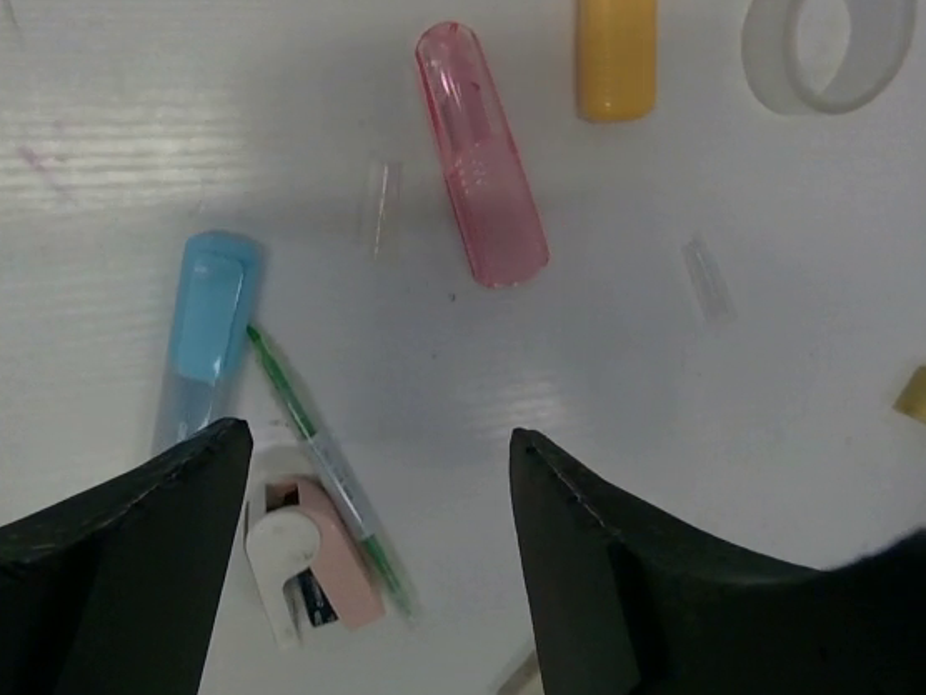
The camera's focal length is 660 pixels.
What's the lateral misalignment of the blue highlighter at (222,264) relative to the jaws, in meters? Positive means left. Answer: 0.050
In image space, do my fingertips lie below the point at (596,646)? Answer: No.
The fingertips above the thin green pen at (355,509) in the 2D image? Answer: Yes.
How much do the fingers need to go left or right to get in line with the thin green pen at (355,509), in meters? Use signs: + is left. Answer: 0.012
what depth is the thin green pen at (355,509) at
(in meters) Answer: 0.250
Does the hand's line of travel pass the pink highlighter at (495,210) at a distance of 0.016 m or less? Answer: No.
